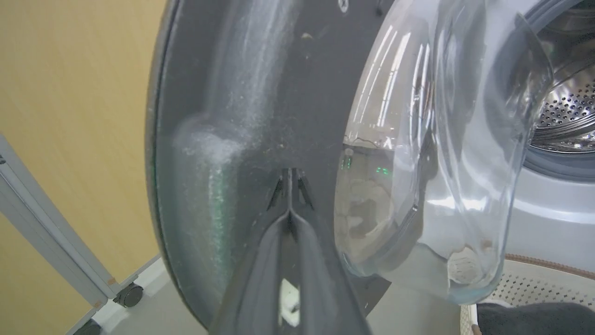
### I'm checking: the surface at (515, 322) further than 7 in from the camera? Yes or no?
Yes.

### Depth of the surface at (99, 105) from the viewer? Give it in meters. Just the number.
0.461

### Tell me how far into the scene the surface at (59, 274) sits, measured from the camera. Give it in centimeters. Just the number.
45.4

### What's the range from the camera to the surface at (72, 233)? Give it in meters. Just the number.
0.465

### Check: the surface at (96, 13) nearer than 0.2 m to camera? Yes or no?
No.

